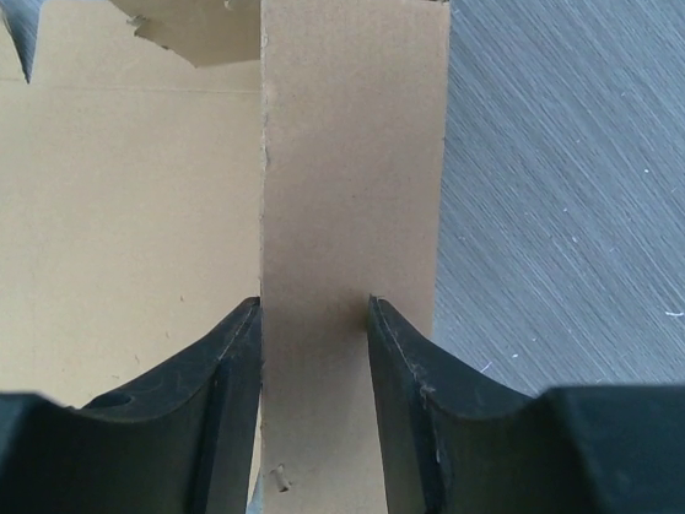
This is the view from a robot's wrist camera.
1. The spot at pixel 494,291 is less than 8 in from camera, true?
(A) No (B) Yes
(A) No
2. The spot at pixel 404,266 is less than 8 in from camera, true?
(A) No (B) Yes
(B) Yes
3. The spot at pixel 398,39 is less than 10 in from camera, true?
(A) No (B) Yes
(B) Yes
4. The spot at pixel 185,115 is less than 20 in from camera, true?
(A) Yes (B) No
(A) Yes
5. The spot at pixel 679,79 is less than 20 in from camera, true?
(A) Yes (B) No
(A) Yes
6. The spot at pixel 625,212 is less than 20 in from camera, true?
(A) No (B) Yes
(B) Yes
